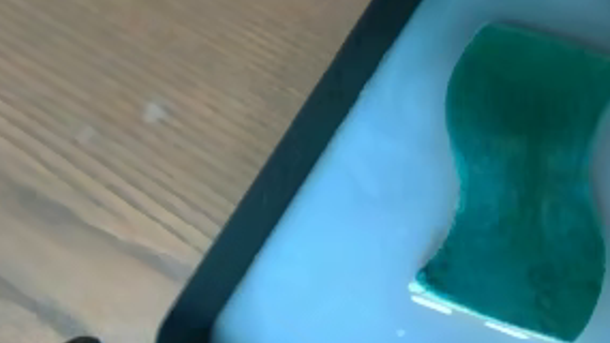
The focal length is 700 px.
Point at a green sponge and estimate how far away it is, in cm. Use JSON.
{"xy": [514, 269], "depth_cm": 26.2}
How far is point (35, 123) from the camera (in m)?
0.327
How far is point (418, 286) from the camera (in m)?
0.267
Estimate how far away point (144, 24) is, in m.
0.332
